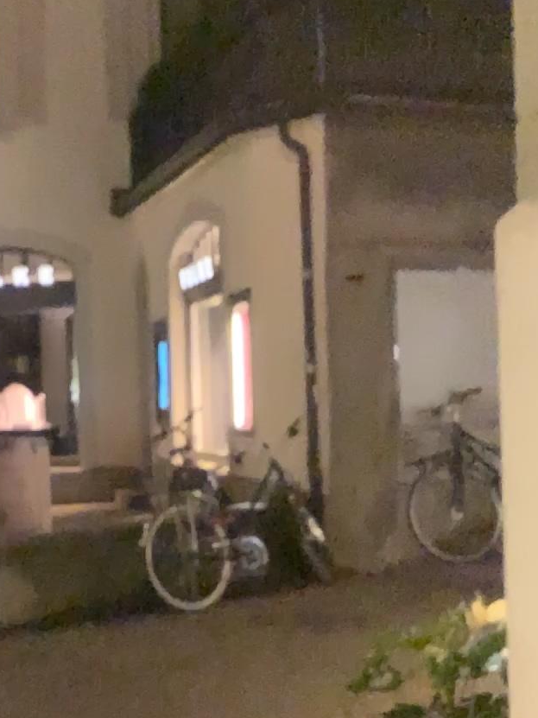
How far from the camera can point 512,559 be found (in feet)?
10.1

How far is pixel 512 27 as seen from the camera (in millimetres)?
3102

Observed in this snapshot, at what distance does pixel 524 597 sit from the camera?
305cm

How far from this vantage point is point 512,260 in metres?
3.06

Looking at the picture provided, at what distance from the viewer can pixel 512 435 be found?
308cm
